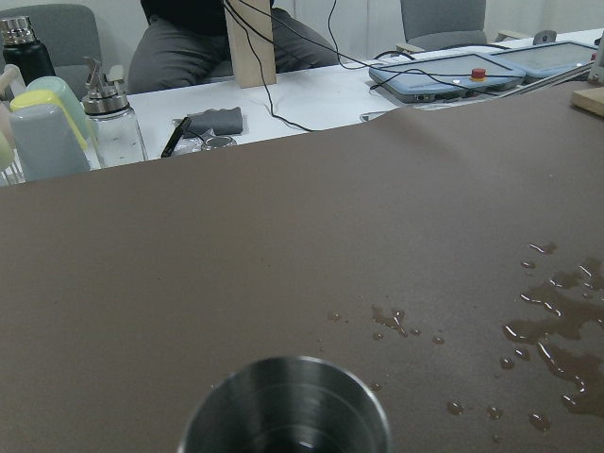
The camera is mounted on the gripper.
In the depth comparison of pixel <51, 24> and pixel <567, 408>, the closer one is pixel <567, 408>.
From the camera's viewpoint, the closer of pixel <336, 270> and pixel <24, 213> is pixel <336, 270>.
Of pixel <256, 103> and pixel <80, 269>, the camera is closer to pixel <80, 269>.
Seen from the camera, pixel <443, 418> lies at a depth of 224 millimetres.
